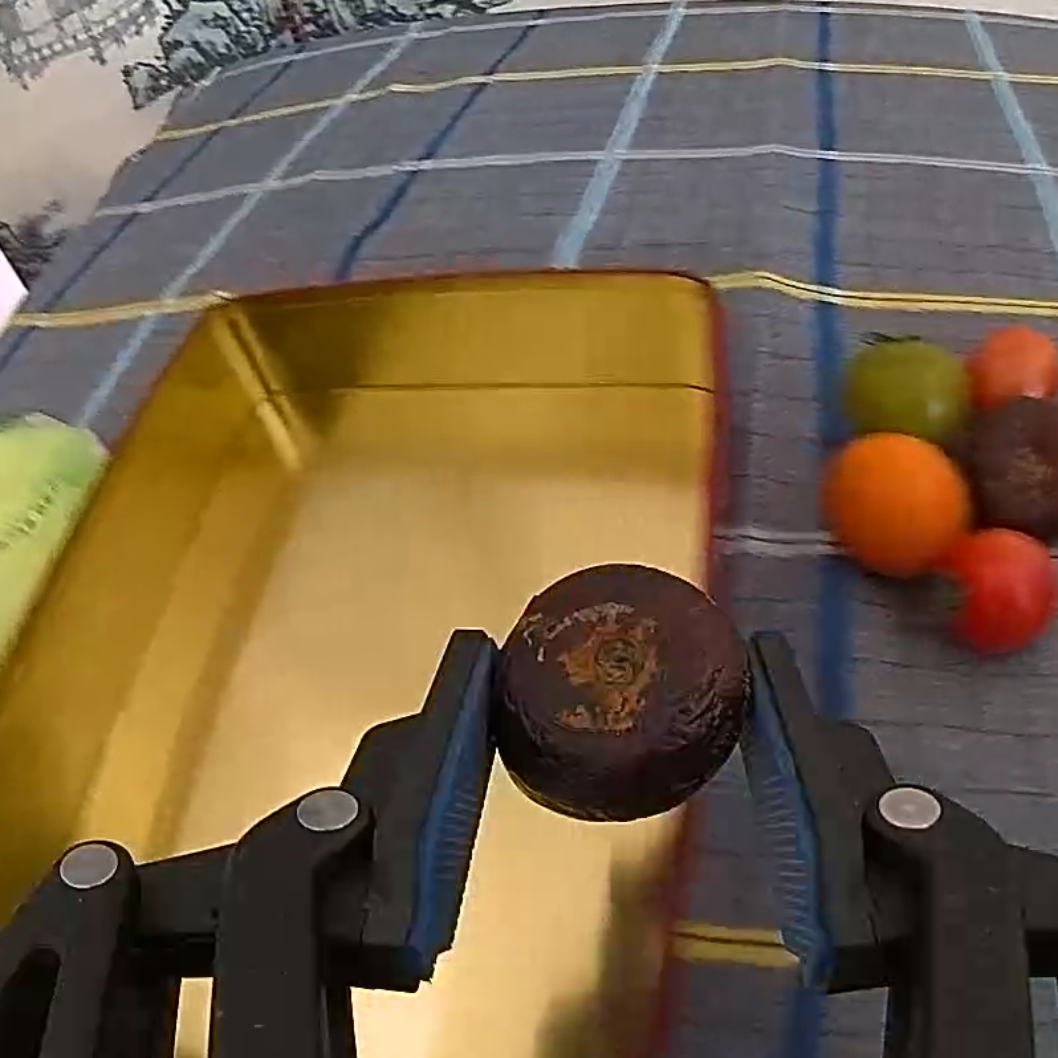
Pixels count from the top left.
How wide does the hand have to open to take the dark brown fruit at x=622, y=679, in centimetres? 3.4 centimetres
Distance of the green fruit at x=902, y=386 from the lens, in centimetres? 21.4 centimetres
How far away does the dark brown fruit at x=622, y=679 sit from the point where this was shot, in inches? 4.1 inches
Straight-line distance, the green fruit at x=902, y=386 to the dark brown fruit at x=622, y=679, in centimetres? 14.3 centimetres
